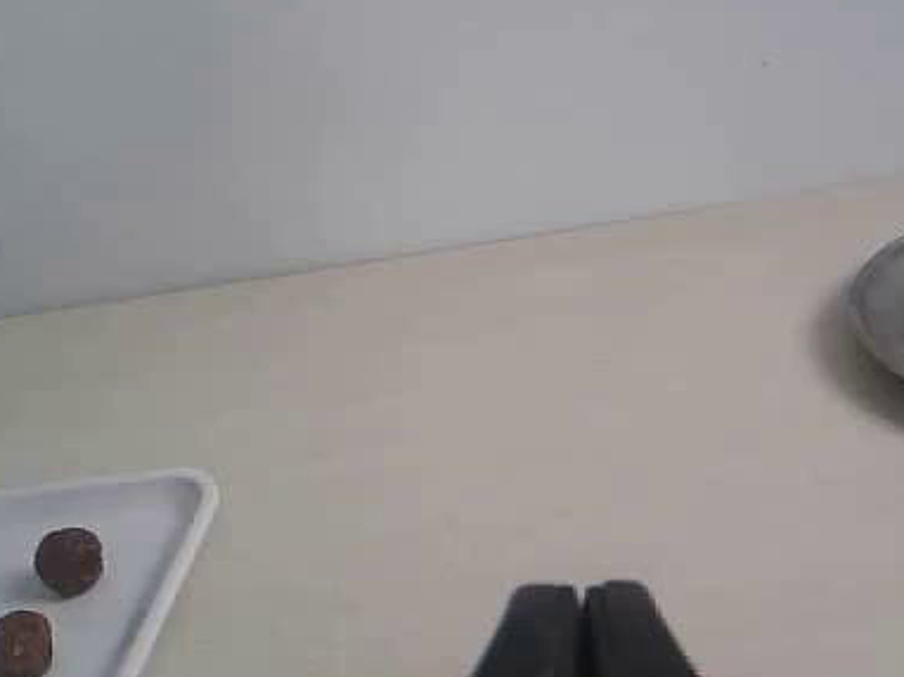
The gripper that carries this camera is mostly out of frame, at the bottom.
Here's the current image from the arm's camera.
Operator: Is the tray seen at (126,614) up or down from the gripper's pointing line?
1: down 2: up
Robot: 1
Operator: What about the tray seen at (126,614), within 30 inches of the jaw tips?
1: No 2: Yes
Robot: 2
